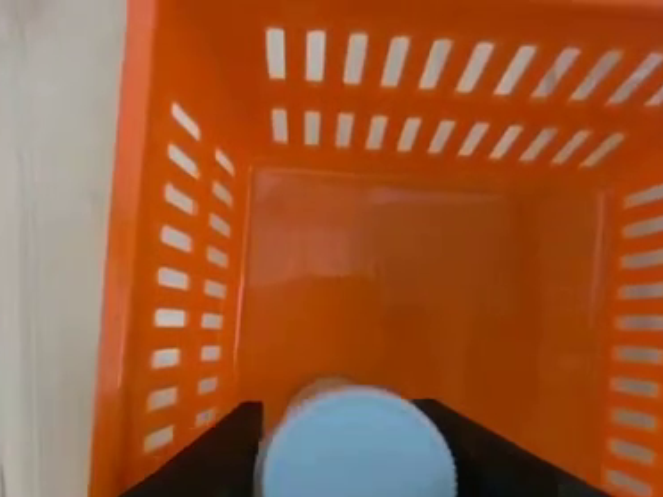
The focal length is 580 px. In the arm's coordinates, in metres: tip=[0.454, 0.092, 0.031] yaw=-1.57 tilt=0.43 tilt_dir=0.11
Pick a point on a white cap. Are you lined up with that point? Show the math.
White cap: pixel (355, 487)
Spot straight below the gripper: (344, 427)
Error right in the picture: about 0.000 m
Error up in the picture: about -0.005 m
Picture right, in the arm's axes = (cos(yaw), sin(yaw)) = (cos(-1.57), sin(-1.57)) = (0.001, -1.000)
Picture up, in the arm's axes = (-sin(yaw), cos(yaw)) = (1.000, 0.001)
Move = error right * picture right + error up * picture up = 0.000 * (0.001, -1.000) + (-0.005) * (1.000, 0.001) = (-0.005, 0.000) m
Goal = tip + move = (0.454, 0.092) + (-0.005, 0.000) = (0.449, 0.092) m
Length of the move = sqrt((-0.005)^2 + 0.000^2) = 0.005 m
Lined up (within 0.02 m)? 0.005 < 0.02, so yes
